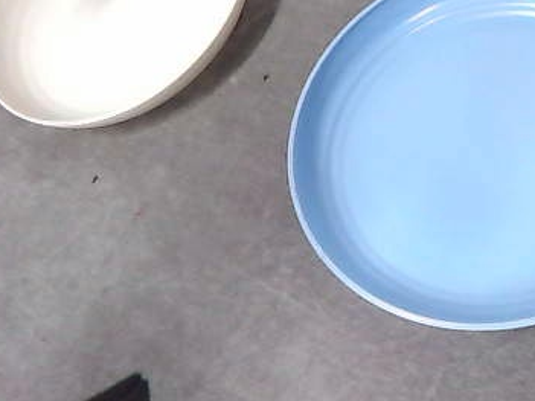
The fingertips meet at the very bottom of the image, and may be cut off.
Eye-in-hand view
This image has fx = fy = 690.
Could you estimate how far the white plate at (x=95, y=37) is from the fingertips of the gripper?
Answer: 40.8 cm
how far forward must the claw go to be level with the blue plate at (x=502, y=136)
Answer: 23.4 cm
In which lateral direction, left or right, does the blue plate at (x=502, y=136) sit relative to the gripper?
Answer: right
